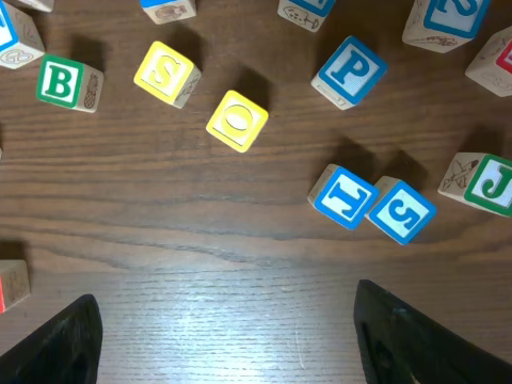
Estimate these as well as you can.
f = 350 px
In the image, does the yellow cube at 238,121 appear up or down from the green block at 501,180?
Up.
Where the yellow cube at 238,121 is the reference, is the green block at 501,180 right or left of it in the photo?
Right.
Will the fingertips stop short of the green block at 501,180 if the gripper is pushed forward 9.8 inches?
No.
